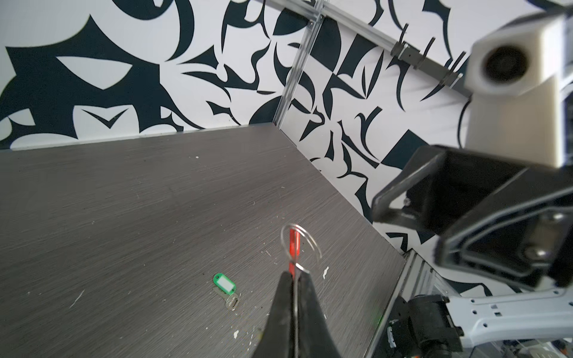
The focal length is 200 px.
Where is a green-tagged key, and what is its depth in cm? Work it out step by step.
Location: (227, 286)
Edge pixels: (215, 275), (233, 291)
Apparent size = √((233 − 215)² + (291 − 275)²) = 24 px
Physical size ≈ 4.7 cm
Depth = focal length × physical size / apparent size = 200 × 4.7 / 24 = 39.2 cm
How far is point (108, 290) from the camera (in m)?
0.316
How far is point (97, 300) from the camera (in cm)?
30.3
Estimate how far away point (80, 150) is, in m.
0.454
